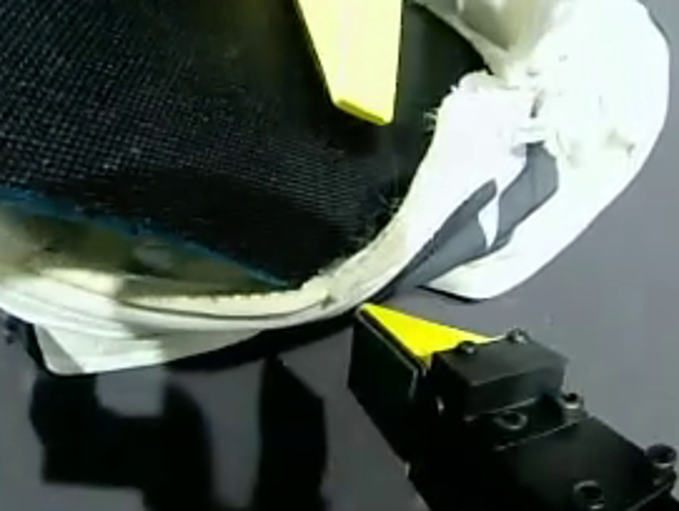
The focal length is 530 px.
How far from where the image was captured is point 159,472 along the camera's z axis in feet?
0.549

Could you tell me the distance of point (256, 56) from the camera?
85 mm

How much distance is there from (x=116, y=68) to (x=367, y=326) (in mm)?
78

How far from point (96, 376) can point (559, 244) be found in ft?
0.619

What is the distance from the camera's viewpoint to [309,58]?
0.097 m

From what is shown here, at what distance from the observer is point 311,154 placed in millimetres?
97

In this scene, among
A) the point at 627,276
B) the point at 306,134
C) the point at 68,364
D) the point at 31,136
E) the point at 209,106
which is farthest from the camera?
the point at 627,276

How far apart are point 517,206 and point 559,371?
0.399 ft

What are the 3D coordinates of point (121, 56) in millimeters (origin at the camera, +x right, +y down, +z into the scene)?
(-29, -26, 62)

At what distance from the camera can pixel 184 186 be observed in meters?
0.073

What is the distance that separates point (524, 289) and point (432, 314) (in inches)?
1.72

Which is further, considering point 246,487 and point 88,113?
point 246,487

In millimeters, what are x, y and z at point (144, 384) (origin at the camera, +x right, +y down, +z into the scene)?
(-64, 47, 172)

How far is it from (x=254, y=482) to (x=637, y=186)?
0.712 ft

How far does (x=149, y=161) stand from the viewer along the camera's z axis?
6.7 centimetres

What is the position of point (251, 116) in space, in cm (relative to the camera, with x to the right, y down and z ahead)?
(-1.4, -2.3, 8.4)

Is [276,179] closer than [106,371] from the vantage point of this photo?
Yes

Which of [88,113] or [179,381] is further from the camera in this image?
[179,381]

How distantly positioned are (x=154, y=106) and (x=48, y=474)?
0.503 ft

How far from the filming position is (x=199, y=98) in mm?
74

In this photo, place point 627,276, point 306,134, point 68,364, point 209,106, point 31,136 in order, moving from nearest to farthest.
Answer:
1. point 31,136
2. point 209,106
3. point 306,134
4. point 68,364
5. point 627,276

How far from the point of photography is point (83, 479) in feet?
0.524

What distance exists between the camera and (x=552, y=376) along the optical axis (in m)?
0.083
